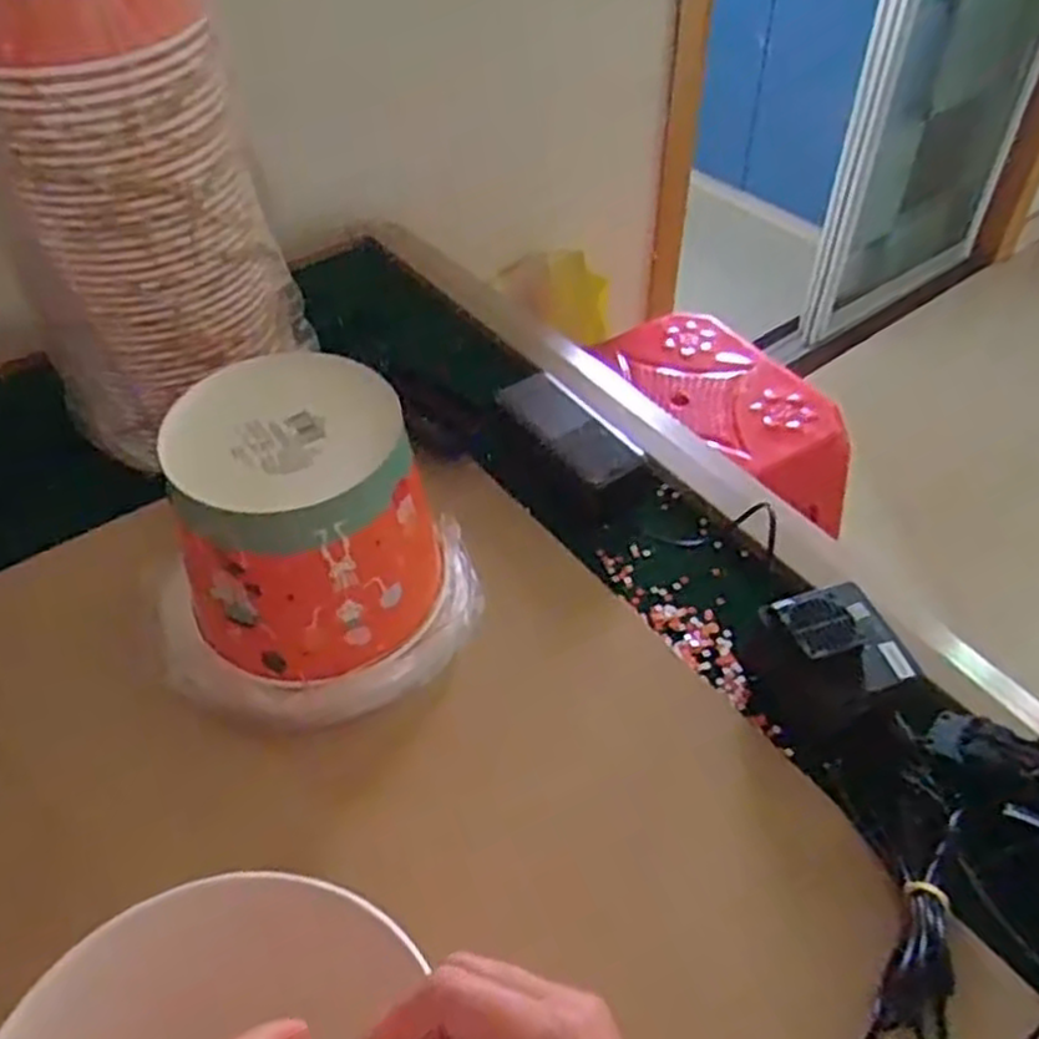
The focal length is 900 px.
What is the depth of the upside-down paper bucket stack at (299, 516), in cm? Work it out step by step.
Endpoints: (308, 351), (308, 726)
Actual size ≈ 22.5 cm
Size in pixels = 726 - 351 = 375 px
Distance = focal length · actual size / size in pixels = 900 · 22.5 / 375 = 54.0 cm
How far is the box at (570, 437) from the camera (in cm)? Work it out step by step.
Endpoints: (513, 383), (631, 501)
Actual size ≈ 12.7 cm
Size in pixels = √((631 - 513)² + (501 - 383)²) = 167 px
Distance = focal length · actual size / size in pixels = 900 · 12.7 / 167 = 68.4 cm
